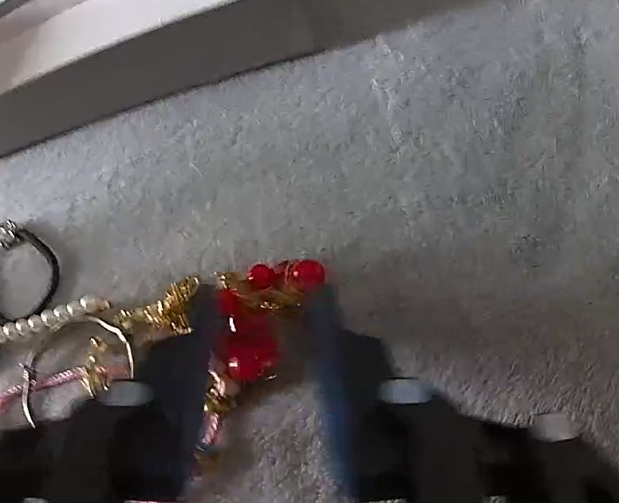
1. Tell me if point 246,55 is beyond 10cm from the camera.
yes
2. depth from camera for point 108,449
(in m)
0.064m
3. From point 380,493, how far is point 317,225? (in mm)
97mm
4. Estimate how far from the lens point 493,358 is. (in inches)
4.5in
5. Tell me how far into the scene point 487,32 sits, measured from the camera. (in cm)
18.6cm
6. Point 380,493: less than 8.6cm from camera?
yes
